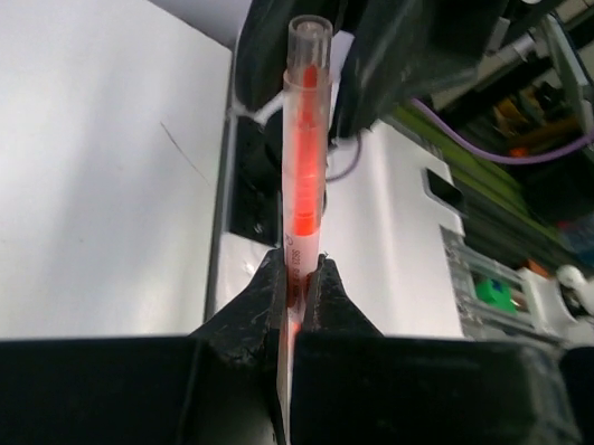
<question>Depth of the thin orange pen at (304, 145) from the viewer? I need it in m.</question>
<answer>Maybe 0.103 m.</answer>
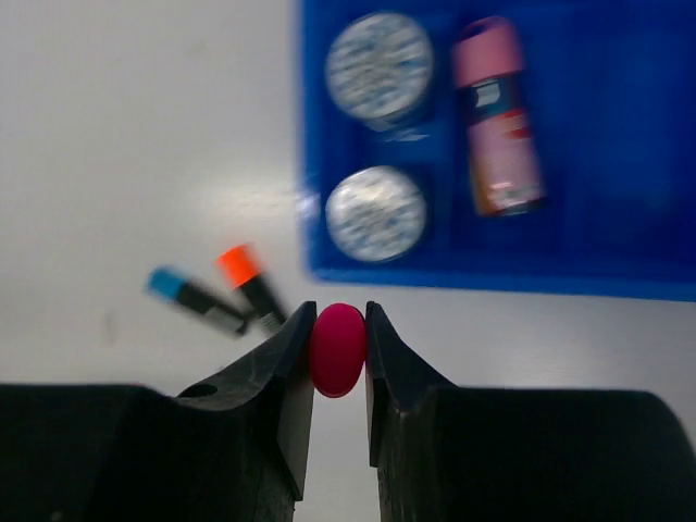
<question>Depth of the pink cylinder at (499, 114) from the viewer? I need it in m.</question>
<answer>Maybe 0.286 m.</answer>
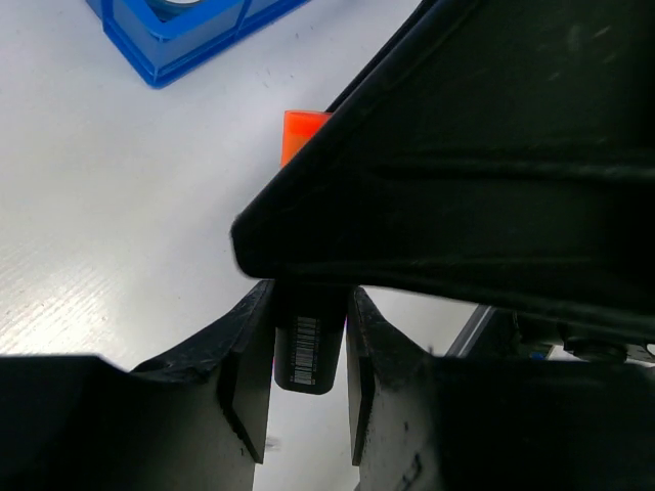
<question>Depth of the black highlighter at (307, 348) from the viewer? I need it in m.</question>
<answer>Maybe 0.146 m.</answer>
